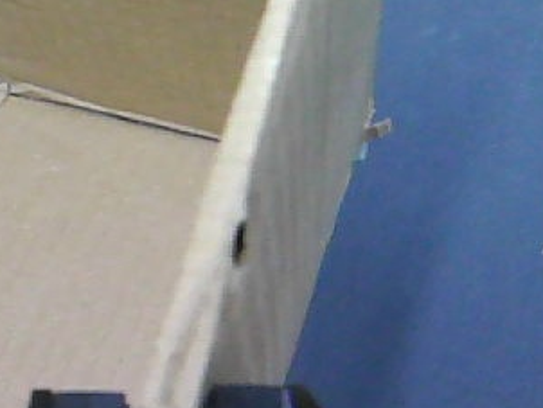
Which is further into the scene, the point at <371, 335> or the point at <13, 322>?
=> the point at <371, 335>
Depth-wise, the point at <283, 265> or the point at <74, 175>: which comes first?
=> the point at <283, 265>
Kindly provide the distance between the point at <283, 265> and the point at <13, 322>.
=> 17.4 centimeters
